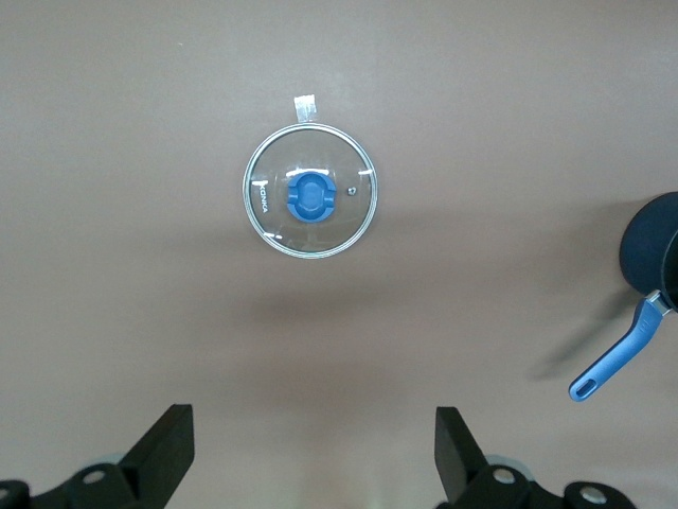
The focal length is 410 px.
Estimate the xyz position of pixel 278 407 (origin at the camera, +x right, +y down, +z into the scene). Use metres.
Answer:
(-0.095, 0.219, 0.603)

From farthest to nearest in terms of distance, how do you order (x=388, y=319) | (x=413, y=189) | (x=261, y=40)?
(x=388, y=319)
(x=413, y=189)
(x=261, y=40)

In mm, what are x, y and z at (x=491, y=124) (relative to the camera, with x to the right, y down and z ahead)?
(190, -172, 523)

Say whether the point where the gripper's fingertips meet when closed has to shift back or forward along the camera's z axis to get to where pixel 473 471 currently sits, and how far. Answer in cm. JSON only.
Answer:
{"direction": "back", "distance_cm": 5.2}

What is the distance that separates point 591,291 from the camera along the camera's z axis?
1.943 ft

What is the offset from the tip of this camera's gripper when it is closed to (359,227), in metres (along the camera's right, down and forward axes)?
(0.033, -0.104, 0.377)

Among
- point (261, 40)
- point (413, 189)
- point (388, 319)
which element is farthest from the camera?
point (388, 319)

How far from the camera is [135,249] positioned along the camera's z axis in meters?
0.531

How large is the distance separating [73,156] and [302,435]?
490 mm

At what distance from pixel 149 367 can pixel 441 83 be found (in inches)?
21.41

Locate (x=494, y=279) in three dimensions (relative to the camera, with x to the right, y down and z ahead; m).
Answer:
(0.214, 0.029, 0.577)

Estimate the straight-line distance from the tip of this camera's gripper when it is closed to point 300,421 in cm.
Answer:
48.6

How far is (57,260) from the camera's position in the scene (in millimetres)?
527

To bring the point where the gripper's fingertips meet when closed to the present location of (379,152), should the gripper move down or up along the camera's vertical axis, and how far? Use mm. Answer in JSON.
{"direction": "up", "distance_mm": 198}

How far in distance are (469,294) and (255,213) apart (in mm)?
315

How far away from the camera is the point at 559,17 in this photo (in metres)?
0.497

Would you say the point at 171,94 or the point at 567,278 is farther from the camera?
the point at 567,278

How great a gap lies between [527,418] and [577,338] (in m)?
0.148

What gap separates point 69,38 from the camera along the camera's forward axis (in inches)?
18.32

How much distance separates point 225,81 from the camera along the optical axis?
1.602 feet

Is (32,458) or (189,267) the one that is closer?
(189,267)

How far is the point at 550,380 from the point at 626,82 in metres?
0.427

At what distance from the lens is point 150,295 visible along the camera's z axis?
0.547 meters

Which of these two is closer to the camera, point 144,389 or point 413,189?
point 413,189

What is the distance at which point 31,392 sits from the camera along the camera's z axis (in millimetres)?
571

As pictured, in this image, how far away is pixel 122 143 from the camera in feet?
1.632

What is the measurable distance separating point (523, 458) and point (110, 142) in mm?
757
